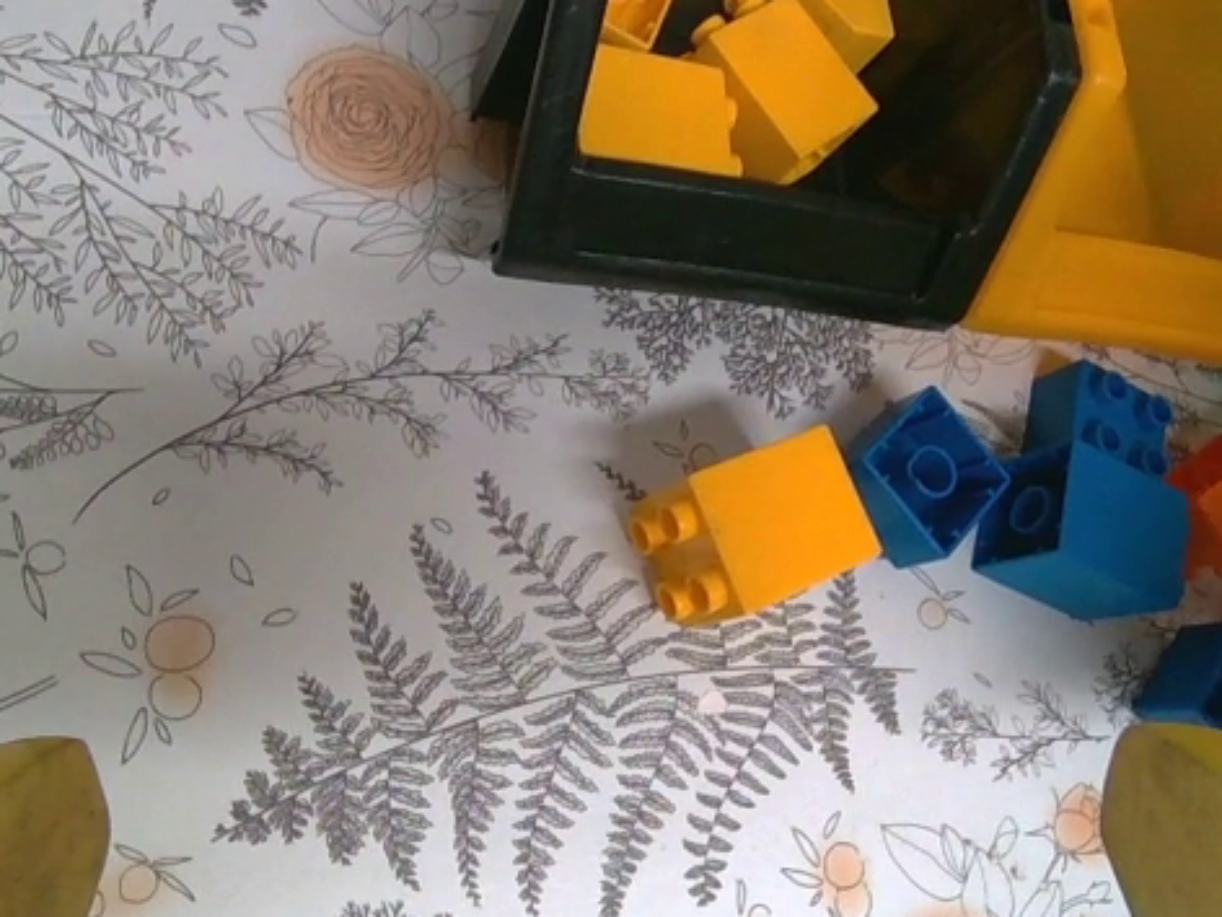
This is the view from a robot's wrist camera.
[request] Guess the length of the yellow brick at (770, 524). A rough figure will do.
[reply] About 5 centimetres
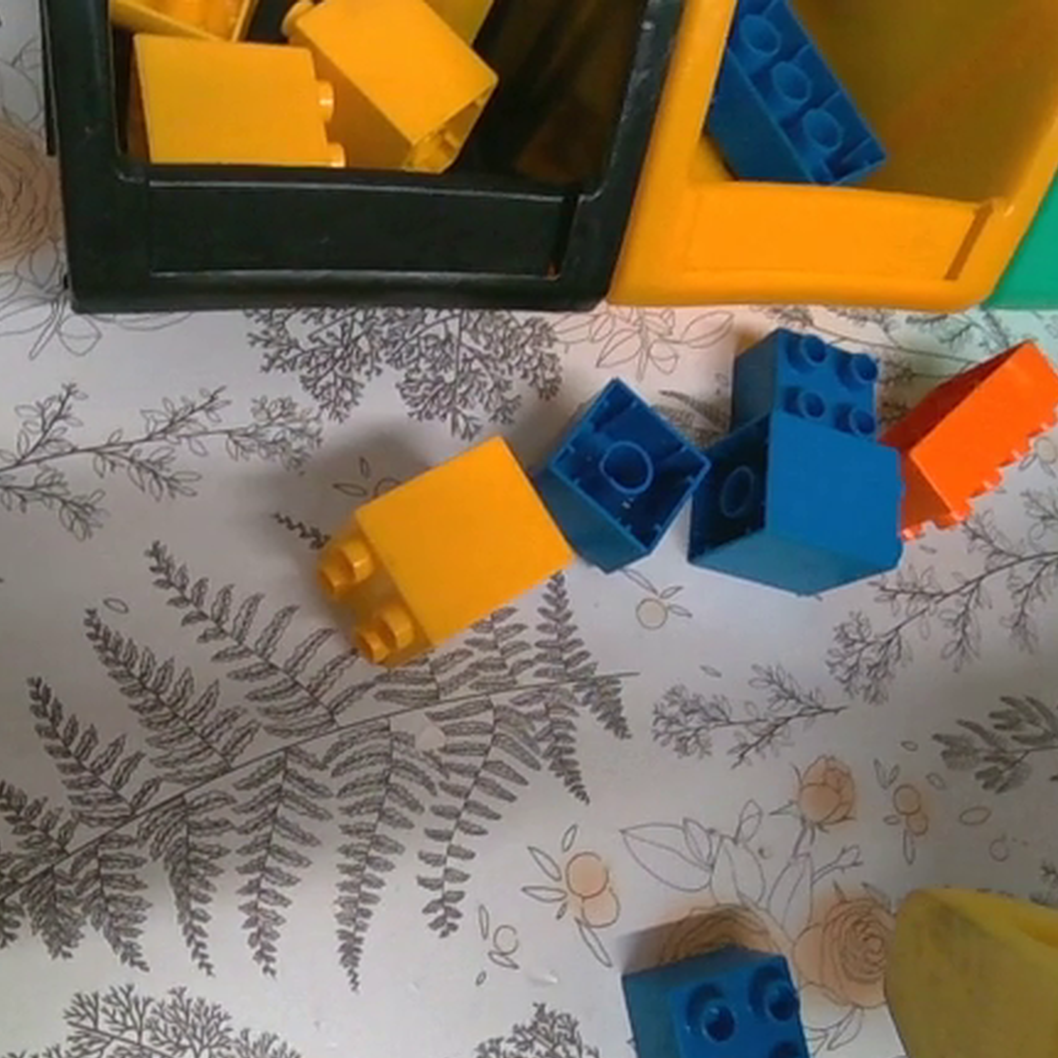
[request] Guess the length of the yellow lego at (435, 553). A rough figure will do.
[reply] About 5 centimetres
